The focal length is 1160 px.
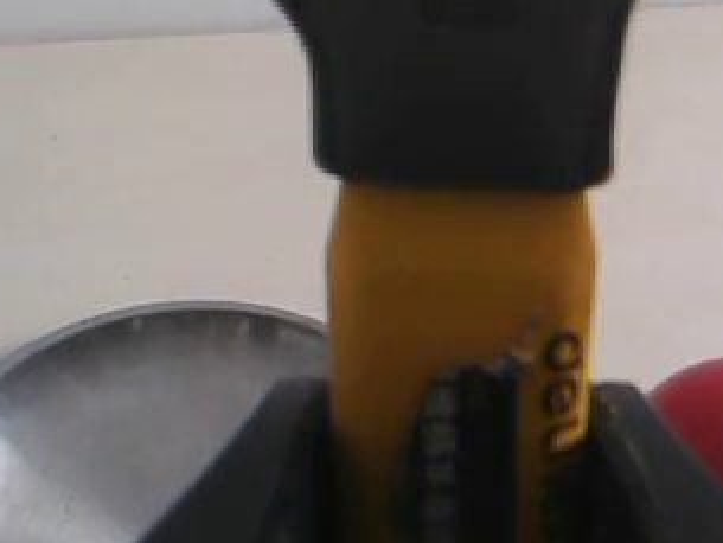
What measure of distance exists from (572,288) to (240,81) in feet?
1.579

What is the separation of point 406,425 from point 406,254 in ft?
0.048

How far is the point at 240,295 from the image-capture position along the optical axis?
478 millimetres

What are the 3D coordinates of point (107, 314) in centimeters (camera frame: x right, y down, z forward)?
(-9.1, 1.5, 43.7)

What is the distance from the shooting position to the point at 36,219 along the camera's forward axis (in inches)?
19.07

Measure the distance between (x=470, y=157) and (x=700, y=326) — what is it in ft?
1.457

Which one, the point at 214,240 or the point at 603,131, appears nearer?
the point at 603,131

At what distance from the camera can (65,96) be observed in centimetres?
53.5

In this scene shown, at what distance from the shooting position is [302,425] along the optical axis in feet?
0.344

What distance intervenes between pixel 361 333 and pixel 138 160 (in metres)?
0.434

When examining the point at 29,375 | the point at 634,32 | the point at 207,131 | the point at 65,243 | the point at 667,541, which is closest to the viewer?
the point at 667,541

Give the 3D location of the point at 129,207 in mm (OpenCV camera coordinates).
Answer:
(-97, -27, 498)

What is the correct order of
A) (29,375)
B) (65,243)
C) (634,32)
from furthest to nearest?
(634,32), (65,243), (29,375)

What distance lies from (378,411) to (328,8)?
0.110 feet

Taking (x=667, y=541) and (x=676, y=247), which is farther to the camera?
(x=676, y=247)

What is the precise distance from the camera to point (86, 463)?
411mm

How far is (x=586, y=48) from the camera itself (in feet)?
0.290

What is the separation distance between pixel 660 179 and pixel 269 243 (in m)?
0.205

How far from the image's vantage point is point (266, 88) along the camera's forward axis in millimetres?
564

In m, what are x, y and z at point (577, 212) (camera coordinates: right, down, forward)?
(0.018, -0.005, 0.096)

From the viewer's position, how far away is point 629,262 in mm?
530

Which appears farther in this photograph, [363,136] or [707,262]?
[707,262]

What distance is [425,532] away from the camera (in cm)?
10.0
